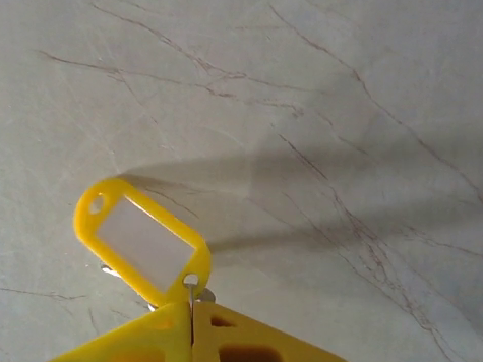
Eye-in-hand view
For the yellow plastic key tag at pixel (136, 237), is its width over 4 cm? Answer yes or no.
No

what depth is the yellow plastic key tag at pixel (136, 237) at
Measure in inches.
Depth: 4.6 in.

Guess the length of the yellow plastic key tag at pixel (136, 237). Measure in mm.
That's around 46 mm.

